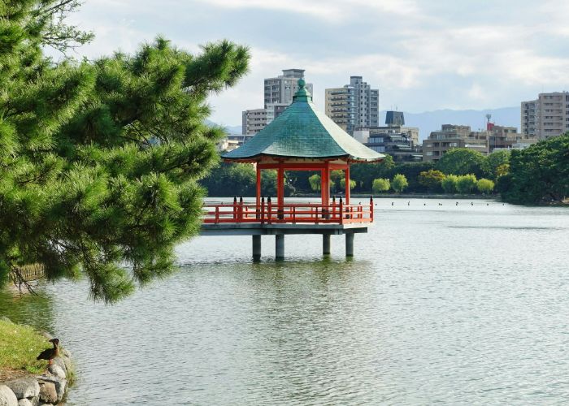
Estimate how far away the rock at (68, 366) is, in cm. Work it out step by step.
Opposite edges: (65, 356), (70, 376)
Real span ≈ 32.7 cm
Span in the image = sqrt((70 - 65)^2 + (376 - 356)^2) = 21 px
Focal length ≈ 870 px
Depth = focal length * real span / span in the image = 870 * 32.7 / 21 = 1354.7 cm
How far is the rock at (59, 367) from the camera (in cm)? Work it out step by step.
Opposite edges: (59, 356), (59, 377)
Real span ≈ 31.2 cm
Span in the image = 377 - 356 = 21 px
Depth = focal length * real span / span in the image = 870 * 31.2 / 21 = 1292.6 cm
